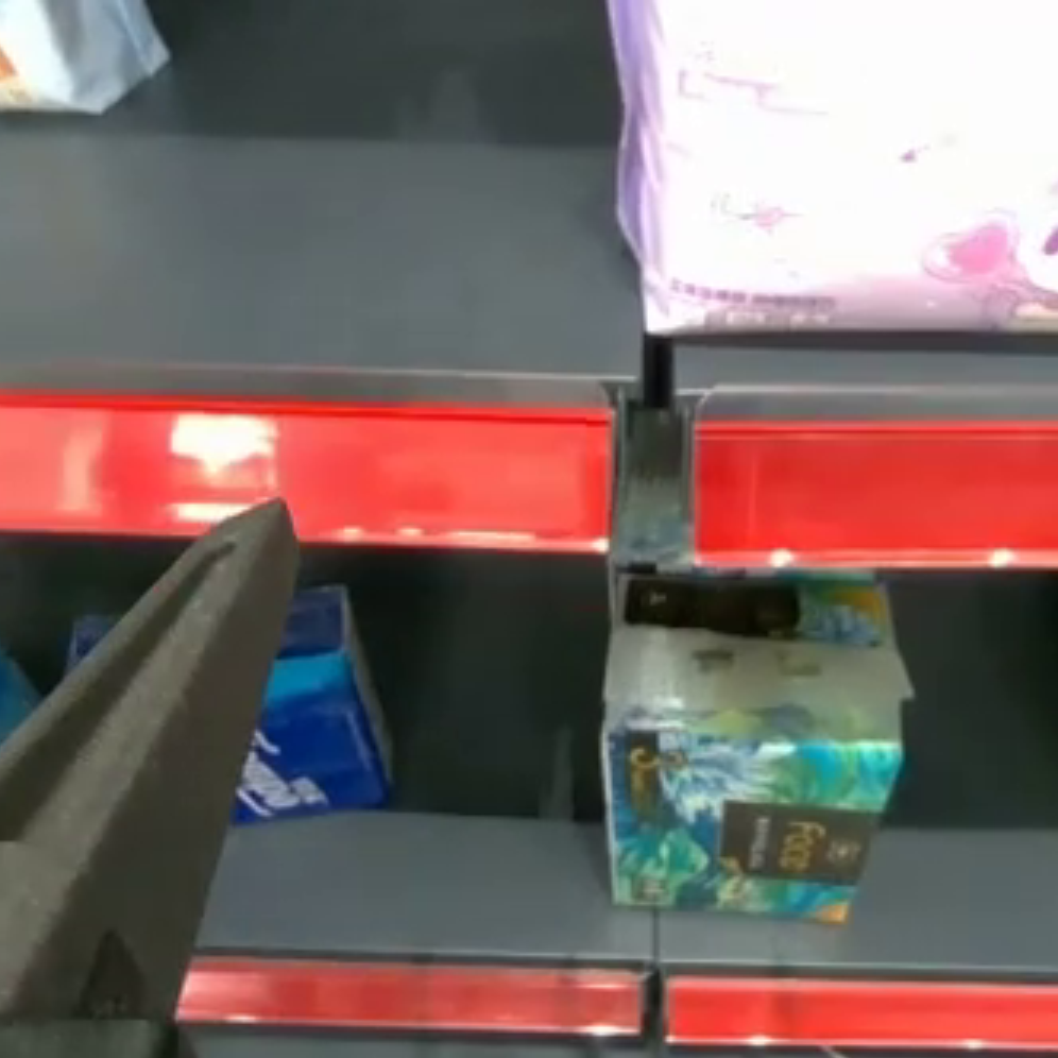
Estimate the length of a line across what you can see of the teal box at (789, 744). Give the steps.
Real size ≈ 13.0 cm
Opposite edges: (603, 735), (903, 750)
Size in the image = √((903 − 603)² + (750 − 735)²) = 300 px
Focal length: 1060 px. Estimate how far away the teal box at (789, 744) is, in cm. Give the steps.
Depth = focal length × real size ÷ size in the image = 1060 × 13.0 ÷ 300 = 45.9 cm
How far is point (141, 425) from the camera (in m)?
0.286
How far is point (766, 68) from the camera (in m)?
0.232
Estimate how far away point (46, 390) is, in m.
0.290
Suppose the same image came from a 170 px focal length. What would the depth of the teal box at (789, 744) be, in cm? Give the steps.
Depth = focal length × real size ÷ size in the image = 170 × 13.0 ÷ 300 = 7.4 cm
